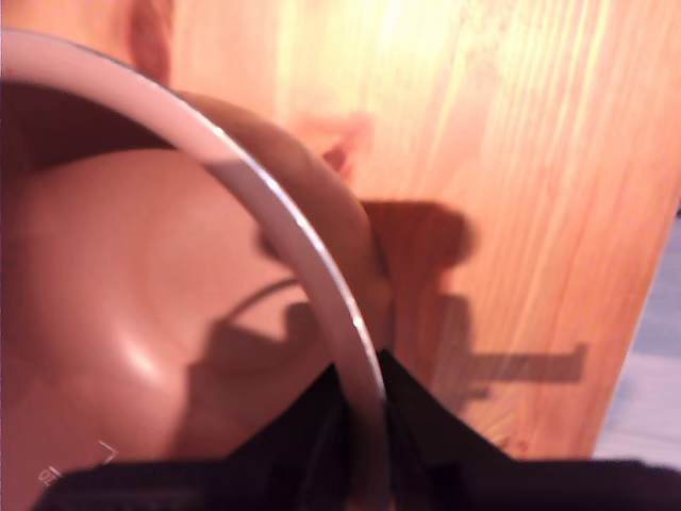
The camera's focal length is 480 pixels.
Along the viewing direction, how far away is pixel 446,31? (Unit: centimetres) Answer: Looking through the camera, pixel 446,31 is about 21.1 centimetres away.
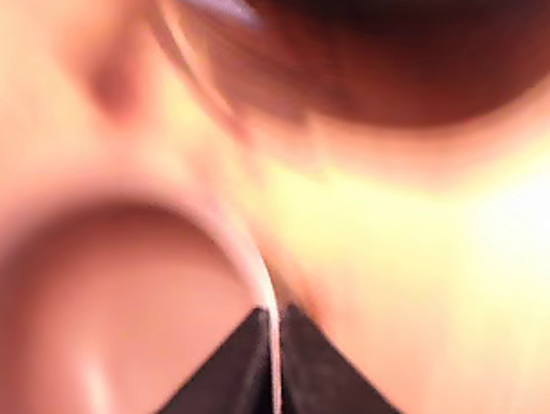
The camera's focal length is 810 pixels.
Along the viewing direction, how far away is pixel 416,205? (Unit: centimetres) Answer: Looking through the camera, pixel 416,205 is about 41.9 centimetres away.
